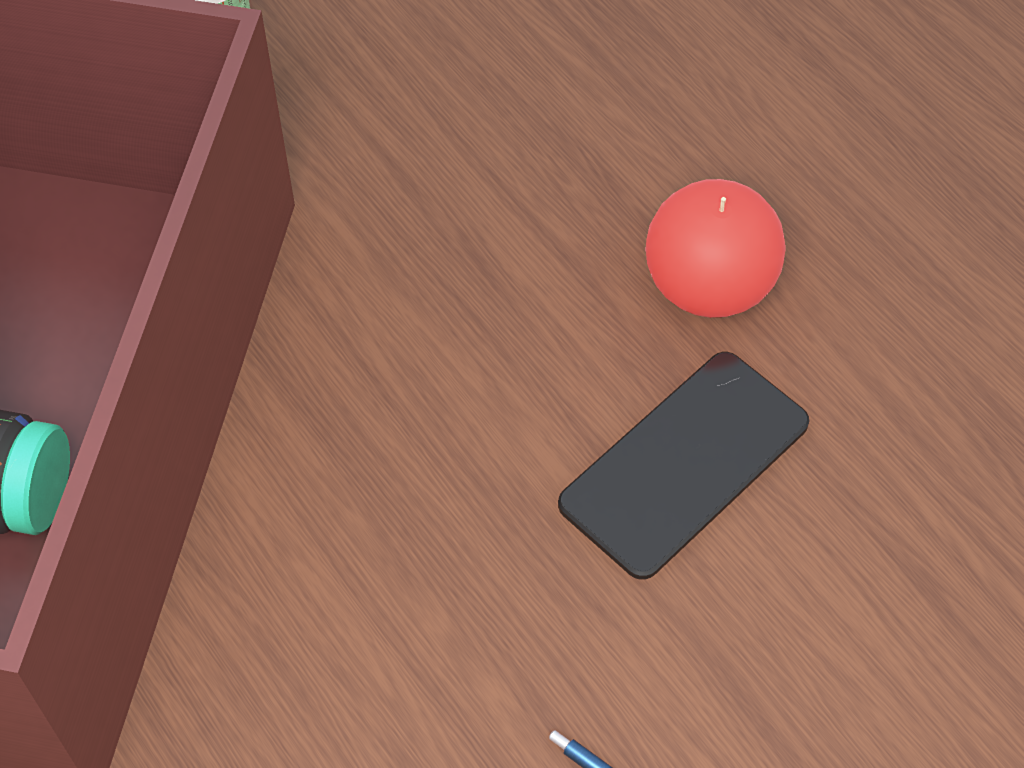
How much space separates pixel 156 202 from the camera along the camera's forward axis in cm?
108.1

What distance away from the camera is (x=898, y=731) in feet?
2.983

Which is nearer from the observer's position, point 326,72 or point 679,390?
point 679,390

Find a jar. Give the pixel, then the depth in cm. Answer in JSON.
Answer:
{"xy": [31, 472], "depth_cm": 91.7}

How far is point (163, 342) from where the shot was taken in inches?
34.14

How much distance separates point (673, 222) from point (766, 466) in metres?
0.146

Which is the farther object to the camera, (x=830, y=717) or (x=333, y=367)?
(x=333, y=367)

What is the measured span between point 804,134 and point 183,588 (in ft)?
1.557

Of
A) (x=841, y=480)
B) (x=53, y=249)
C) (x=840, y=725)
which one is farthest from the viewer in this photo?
(x=53, y=249)

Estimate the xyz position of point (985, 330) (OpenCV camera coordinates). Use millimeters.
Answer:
(276, -31, 1036)

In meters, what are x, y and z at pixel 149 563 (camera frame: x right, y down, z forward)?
(-0.185, 0.092, 0.907)

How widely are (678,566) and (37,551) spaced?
0.346m

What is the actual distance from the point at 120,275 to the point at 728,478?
1.238ft

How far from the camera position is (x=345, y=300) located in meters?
1.047

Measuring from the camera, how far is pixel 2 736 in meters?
0.827

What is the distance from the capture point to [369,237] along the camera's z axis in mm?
1071

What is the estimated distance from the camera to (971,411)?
1.008 meters

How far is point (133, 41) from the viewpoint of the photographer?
967 mm
